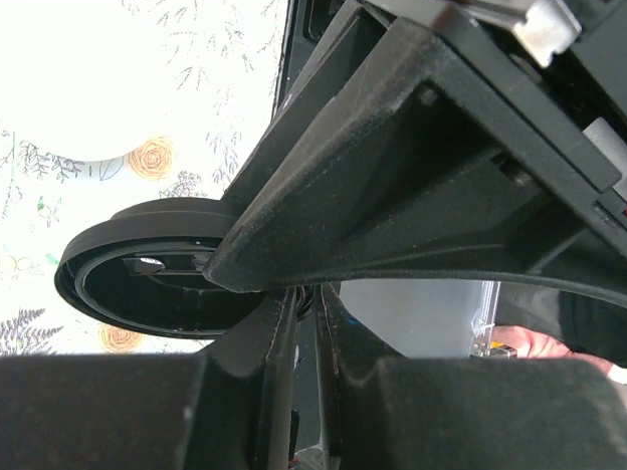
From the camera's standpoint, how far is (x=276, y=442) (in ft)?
0.279

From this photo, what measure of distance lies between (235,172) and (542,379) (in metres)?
0.357

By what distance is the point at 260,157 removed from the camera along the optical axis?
0.405ft

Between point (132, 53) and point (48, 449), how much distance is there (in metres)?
0.250

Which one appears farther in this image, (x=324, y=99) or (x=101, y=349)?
(x=101, y=349)

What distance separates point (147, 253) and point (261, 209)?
4.8 centimetres

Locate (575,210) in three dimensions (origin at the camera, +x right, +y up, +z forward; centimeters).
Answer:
(5.5, 0.5, 8.2)

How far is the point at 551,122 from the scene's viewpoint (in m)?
0.070

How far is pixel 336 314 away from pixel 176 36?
0.307 m

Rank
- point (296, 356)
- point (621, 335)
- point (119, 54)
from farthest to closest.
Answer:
point (621, 335), point (296, 356), point (119, 54)

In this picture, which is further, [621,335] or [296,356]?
[621,335]

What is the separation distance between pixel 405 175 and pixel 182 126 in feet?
0.954

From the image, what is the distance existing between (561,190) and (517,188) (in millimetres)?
11

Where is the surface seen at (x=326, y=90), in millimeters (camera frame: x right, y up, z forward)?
(4, 41, 112)

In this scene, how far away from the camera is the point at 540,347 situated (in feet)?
2.898

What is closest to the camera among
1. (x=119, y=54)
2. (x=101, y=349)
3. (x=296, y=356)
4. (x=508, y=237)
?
(x=508, y=237)

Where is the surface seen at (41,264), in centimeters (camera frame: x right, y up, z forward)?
(-19.6, -2.1, 27.8)

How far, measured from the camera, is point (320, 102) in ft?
0.376

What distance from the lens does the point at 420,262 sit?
103 millimetres

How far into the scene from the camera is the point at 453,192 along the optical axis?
0.288 ft

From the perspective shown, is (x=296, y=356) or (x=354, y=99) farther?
(x=296, y=356)

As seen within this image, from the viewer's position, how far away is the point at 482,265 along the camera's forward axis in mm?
100

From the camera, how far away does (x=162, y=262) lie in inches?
5.49
